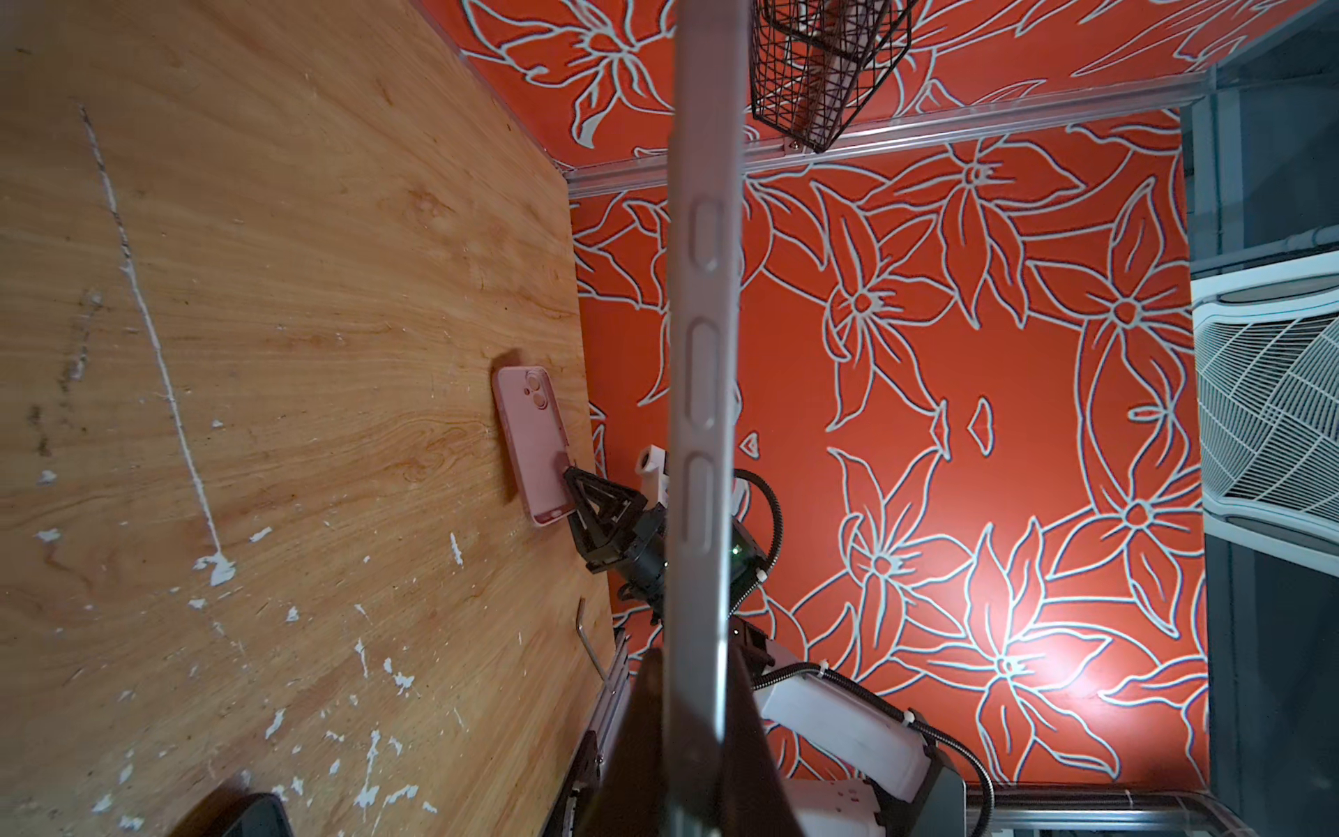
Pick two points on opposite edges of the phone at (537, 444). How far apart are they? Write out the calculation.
Real size ≈ 15.9 cm
Opposite edges: (517, 366), (557, 519)
Size in pixels = √((557 − 517)² + (519 − 366)²) = 158 px
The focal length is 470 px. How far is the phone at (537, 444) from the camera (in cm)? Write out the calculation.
Distance = focal length × real size ÷ size in pixels = 470 × 15.9 ÷ 158 = 47.3 cm
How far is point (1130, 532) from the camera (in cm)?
73.4
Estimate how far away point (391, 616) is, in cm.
30.2
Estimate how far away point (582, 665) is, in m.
0.622
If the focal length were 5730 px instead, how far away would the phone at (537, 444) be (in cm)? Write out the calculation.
Distance = focal length × real size ÷ size in pixels = 5730 × 15.9 ÷ 158 = 576.6 cm
